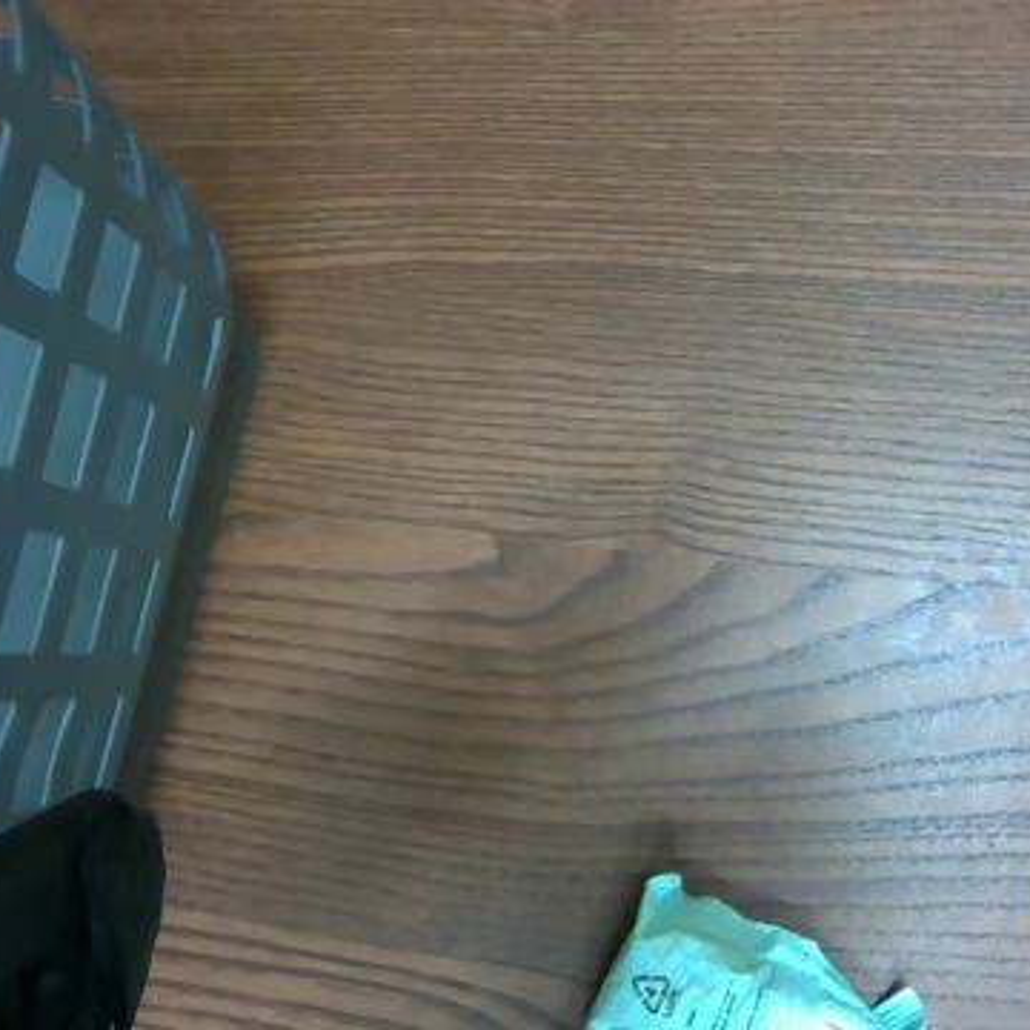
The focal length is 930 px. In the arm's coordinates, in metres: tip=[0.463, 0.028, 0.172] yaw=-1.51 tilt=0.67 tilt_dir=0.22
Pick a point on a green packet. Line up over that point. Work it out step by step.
Green packet: at (713, 971)
Spot straight below the gripper: (666, 757)
Error right in the picture ≈ 0.013 m
Error up in the picture ≈ -0.051 m
Picture right, in the arm's axes = (cos(yaw), sin(yaw)) = (cos(-1.51), sin(-1.51)) = (0.061, -0.998)
Picture up, in the arm's axes = (-sin(yaw), cos(yaw)) = (0.998, 0.061)
Move = error right × picture right + error up × picture up = 0.013 × (0.061, -0.998) + (-0.051) × (0.998, 0.061) = (-0.050, -0.016) m
Target = tip + move = (0.463, 0.028) + (-0.050, -0.016) = (0.413, 0.012) m
Distance to move = √((-0.050)² + (-0.016)²) = 0.052 m
Already lined up (within 0.02 m)? 0.052 ≥ 0.02, so no
